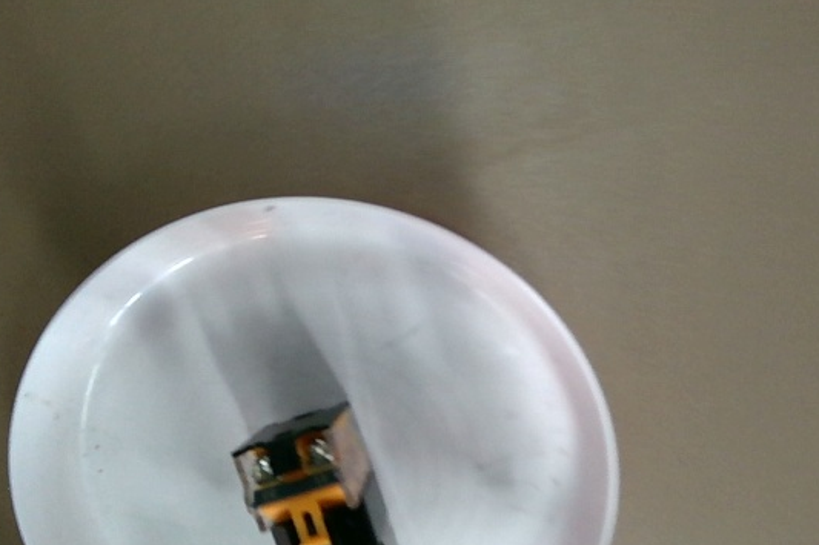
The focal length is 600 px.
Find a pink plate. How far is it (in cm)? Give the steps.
Position in the image: (490, 370)
Endpoints: (9, 459), (618, 459)
Apparent span = 618 − 9 = 609 px
Actual span ≈ 18.7 cm
Distance from the camera = focal length × actual span / apparent span = 600 × 18.7 / 609 = 18.4 cm
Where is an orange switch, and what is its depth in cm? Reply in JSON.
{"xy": [318, 522], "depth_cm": 16.8}
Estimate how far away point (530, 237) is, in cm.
18.7
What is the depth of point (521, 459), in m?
0.205
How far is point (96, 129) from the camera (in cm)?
17.2
